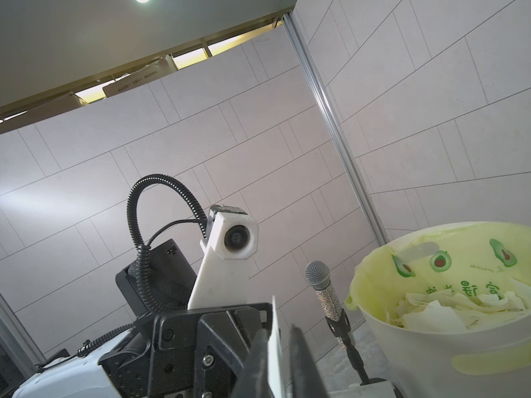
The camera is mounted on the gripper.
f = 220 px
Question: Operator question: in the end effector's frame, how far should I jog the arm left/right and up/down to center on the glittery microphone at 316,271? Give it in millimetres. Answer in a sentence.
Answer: You'd move 70 mm to the right and 207 mm down.

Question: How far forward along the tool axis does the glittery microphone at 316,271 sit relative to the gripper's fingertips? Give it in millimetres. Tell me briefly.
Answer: About 281 mm along the axis.

